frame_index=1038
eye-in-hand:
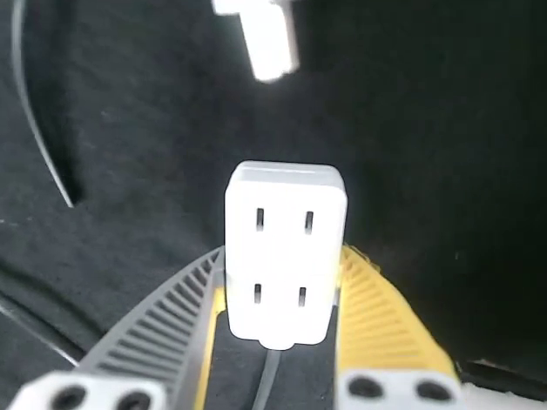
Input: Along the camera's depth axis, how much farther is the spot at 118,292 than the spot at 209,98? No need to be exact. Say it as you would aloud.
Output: three centimetres
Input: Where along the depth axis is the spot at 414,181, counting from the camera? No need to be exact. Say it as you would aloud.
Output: twelve centimetres
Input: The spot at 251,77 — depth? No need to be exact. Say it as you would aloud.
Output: eleven centimetres
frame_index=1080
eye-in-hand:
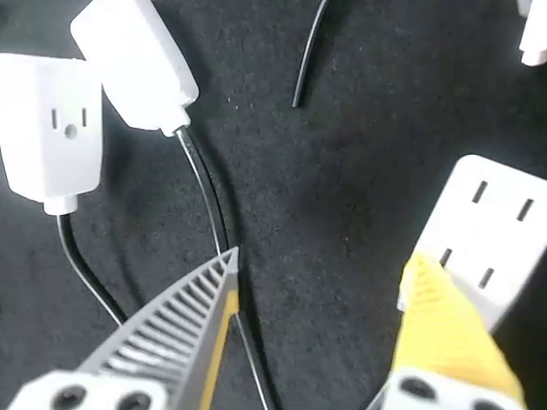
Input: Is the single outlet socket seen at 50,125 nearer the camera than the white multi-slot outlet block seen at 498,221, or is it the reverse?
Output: the white multi-slot outlet block
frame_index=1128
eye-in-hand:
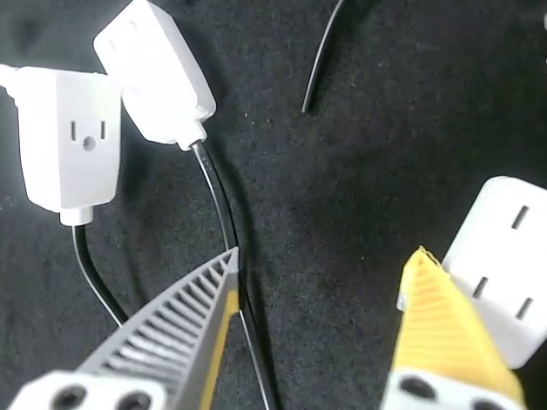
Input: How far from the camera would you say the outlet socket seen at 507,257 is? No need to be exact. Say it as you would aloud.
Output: eleven centimetres
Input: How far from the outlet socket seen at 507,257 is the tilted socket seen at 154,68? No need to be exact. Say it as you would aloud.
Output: thirteen centimetres
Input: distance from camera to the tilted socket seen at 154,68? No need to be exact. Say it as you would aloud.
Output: fifteen centimetres
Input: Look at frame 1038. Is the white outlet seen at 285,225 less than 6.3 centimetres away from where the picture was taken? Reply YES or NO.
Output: NO
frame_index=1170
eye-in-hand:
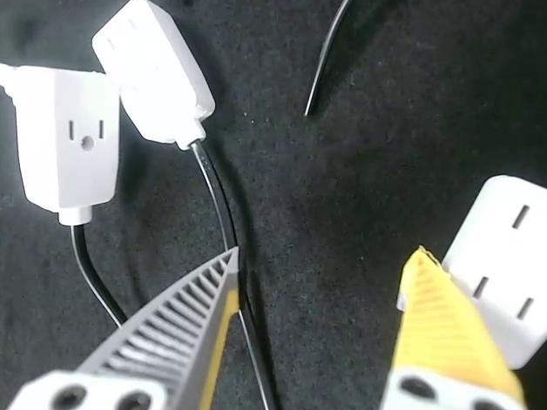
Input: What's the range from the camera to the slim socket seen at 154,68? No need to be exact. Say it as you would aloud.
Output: fifteen centimetres
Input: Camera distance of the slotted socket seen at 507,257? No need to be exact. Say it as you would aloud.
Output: eleven centimetres
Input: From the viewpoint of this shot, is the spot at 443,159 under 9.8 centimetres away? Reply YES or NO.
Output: NO
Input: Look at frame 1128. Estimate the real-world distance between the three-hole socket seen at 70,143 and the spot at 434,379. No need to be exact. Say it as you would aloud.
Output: fourteen centimetres
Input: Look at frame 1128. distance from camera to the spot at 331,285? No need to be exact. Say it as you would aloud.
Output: fifteen centimetres
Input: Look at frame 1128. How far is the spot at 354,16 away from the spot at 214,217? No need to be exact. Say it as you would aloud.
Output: nine centimetres
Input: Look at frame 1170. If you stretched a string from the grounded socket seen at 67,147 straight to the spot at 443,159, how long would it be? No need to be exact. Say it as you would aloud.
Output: fourteen centimetres
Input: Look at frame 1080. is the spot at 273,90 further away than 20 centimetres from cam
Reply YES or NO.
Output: NO
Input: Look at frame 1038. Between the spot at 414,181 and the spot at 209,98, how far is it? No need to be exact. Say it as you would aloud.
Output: six centimetres
